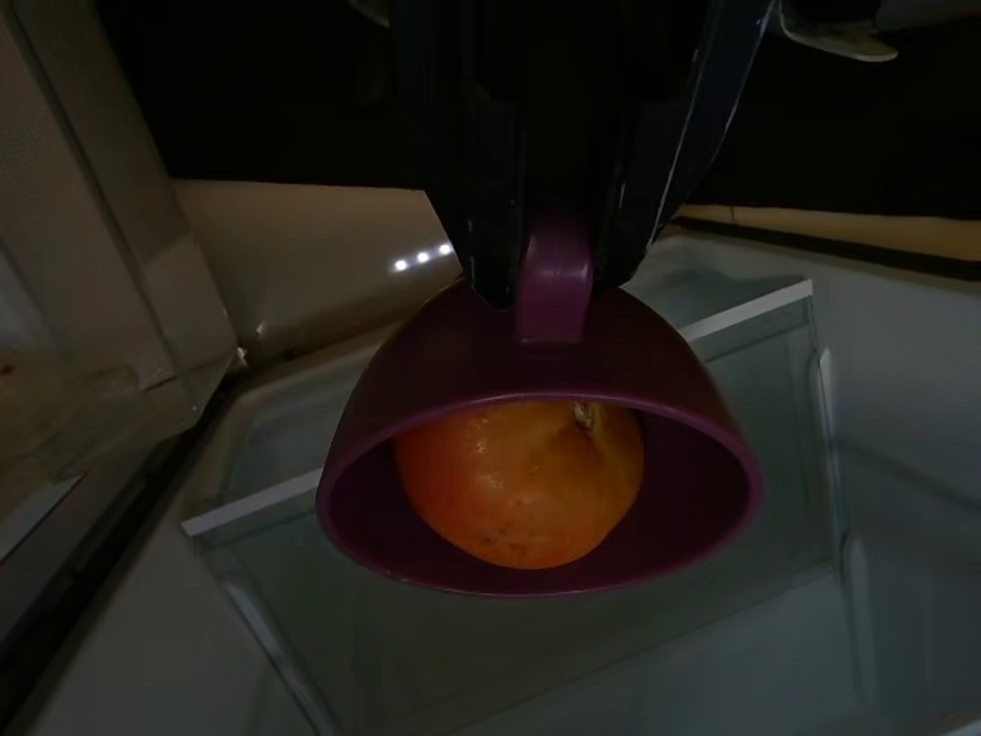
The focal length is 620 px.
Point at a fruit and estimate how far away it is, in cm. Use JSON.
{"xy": [526, 483], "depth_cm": 11.0}
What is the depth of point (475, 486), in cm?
11.1
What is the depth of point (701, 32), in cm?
6.1
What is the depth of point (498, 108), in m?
0.062
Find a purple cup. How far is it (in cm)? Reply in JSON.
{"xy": [462, 356], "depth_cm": 9.0}
